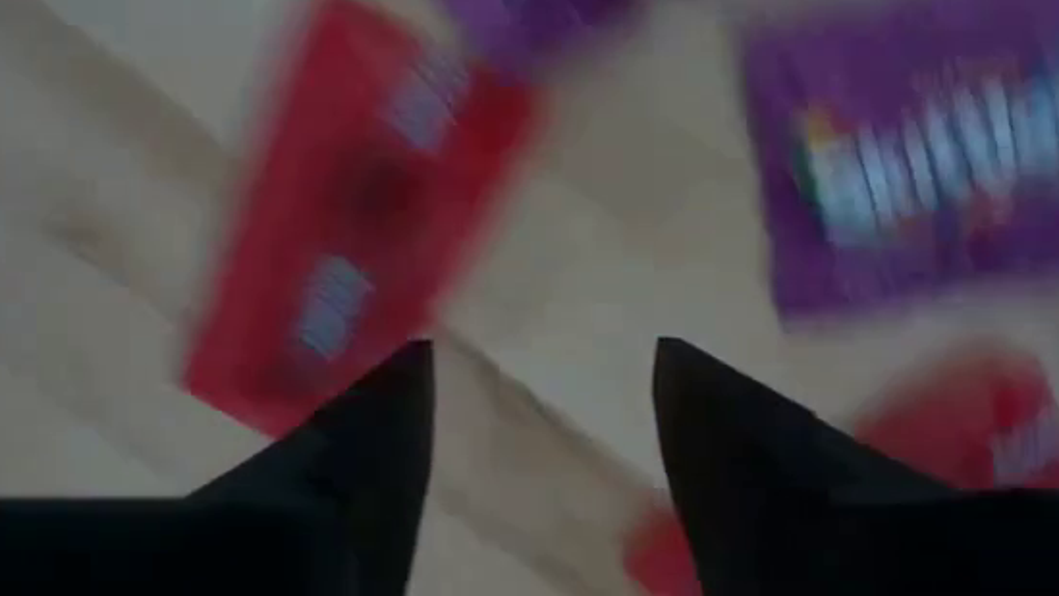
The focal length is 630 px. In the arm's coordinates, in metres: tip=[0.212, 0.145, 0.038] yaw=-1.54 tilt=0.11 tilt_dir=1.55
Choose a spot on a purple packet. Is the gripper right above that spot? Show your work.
Purple packet: pixel (917, 95)
Going straight down, the gripper lands at: (538, 260)
Offset right in the image ≈ 0.078 m
Offset up in the image ≈ 0.042 m
Image right, in the arm's axes = (cos(yaw), sin(yaw)) = (cos(-1.54), sin(-1.54)) = (0.031, -1.000)
Image up, in the arm's axes = (-sin(yaw), cos(yaw)) = (1.000, 0.031)
Move = offset right * image right + offset up * image up = 0.078 * (0.031, -1.000) + 0.042 * (1.000, 0.031) = (0.044, -0.077) m
New position = tip + move = (0.212, 0.145) + (0.044, -0.077) = (0.256, 0.068) m
Distance to move = sqrt(0.044^2 + (-0.077)^2) = 0.089 m
Lined up (within 0.02 m)? 0.089 >= 0.02, so no
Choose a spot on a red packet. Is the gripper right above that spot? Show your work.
Red packet: pixel (398, 134)
Going straight down, the gripper lands at: (538, 260)
Offset right in the image ≈ -0.033 m
Offset up in the image ≈ 0.031 m
Image right, in the arm's axes = (cos(yaw), sin(yaw)) = (cos(-1.54), sin(-1.54)) = (0.031, -1.000)
Image up, in the arm's axes = (-sin(yaw), cos(yaw)) = (1.000, 0.031)
Move = offset right * image right + offset up * image up = -0.033 * (0.031, -1.000) + 0.031 * (1.000, 0.031) = (0.030, 0.034) m
New position = tip + move = (0.212, 0.145) + (0.030, 0.034) = (0.242, 0.179) m
Distance to move = sqrt(0.030^2 + 0.034^2) = 0.045 m
Lined up (within 0.02 m)? 0.045 >= 0.02, so no
